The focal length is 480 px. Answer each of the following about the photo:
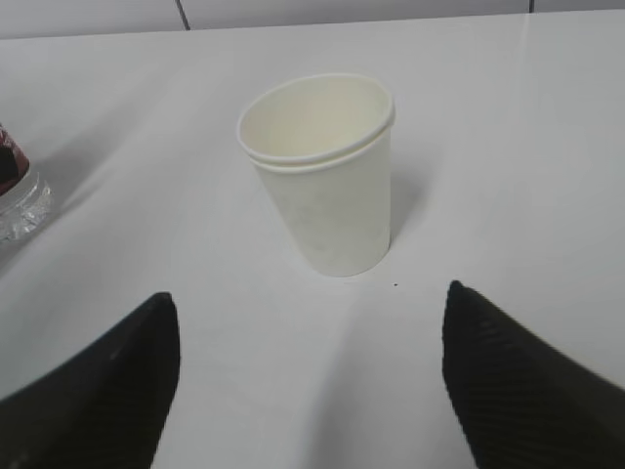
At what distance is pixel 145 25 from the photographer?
2.143 ft

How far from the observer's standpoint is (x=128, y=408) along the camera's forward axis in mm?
83

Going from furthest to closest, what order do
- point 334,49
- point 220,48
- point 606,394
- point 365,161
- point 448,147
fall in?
point 220,48, point 334,49, point 448,147, point 365,161, point 606,394

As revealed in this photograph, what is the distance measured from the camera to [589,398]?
0.230 ft

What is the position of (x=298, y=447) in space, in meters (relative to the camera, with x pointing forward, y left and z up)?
(0.198, 0.007, -0.095)

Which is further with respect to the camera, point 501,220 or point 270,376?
point 501,220

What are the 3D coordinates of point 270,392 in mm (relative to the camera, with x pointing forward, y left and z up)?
(219, 20, -80)

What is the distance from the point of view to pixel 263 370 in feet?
0.750

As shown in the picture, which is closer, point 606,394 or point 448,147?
point 606,394

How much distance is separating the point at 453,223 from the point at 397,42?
25.6 centimetres

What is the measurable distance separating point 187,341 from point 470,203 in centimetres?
17.7

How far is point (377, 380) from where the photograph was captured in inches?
8.37

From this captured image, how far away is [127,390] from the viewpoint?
0.274ft

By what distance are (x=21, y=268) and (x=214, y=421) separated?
0.197 m

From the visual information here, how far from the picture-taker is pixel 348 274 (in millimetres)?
259

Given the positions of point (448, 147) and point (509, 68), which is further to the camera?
point (509, 68)

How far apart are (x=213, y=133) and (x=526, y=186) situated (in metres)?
0.251

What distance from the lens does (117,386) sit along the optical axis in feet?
0.264

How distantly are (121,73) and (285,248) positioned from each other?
37.8 cm

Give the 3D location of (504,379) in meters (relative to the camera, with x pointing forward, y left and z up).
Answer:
(0.086, -0.034, -0.029)

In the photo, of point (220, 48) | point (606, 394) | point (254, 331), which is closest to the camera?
point (606, 394)

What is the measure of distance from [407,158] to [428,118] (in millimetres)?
50

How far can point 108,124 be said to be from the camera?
461mm
